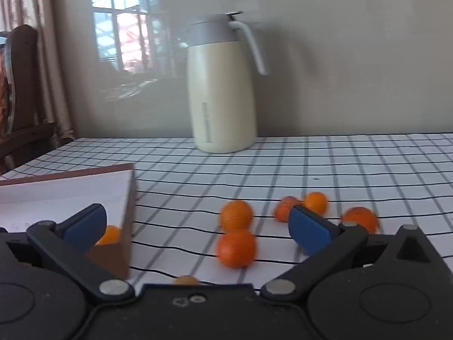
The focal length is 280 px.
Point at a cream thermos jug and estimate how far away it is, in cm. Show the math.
Pixel: (222, 91)
Endpoints: (223, 14), (229, 153)
Apparent span = √((229 - 223)² + (153 - 14)²) = 139 px
Real span ≈ 27.4 cm
Distance from the camera = focal length · real span / apparent span = 280 · 27.4 / 139 = 55.2 cm
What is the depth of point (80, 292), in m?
0.052
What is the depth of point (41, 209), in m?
0.398
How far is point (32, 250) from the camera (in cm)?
7.4
